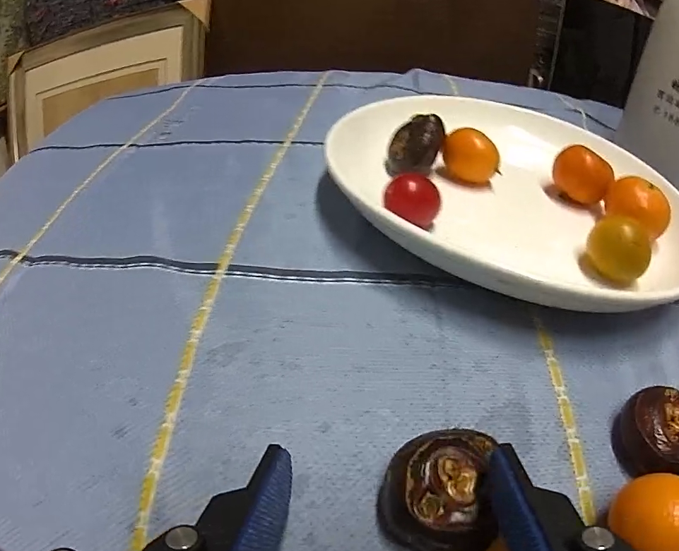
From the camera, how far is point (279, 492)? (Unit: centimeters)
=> 10.6
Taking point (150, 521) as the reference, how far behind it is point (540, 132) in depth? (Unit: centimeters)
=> 21.3
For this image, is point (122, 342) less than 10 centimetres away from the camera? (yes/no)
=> No
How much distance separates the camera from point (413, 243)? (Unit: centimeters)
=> 18.8
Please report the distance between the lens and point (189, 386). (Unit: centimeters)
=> 16.3
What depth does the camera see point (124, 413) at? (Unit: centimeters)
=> 15.3
